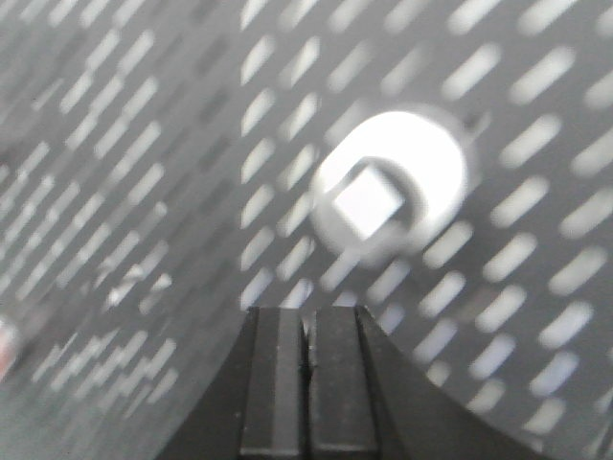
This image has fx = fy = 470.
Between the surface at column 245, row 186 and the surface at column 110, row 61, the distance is seven centimetres.
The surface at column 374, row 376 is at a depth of eight centimetres.
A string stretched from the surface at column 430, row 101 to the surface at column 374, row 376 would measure nine centimetres.
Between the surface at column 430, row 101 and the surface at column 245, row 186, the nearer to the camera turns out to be the surface at column 430, row 101.
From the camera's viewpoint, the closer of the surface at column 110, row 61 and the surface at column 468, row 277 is the surface at column 468, row 277.
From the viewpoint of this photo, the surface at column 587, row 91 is twelve centimetres away.
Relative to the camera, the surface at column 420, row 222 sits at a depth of fourteen centimetres.
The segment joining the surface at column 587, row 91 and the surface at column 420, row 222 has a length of five centimetres.
